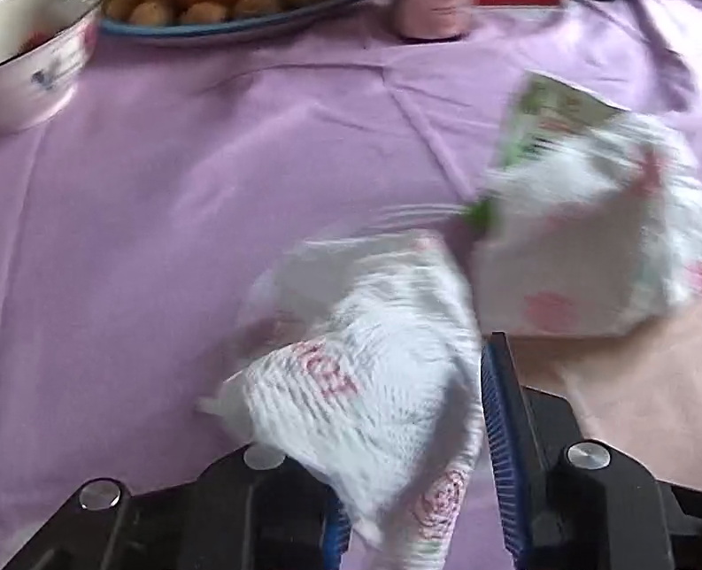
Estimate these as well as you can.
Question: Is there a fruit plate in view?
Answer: Yes.

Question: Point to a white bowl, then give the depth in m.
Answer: 10,65, 0.263 meters

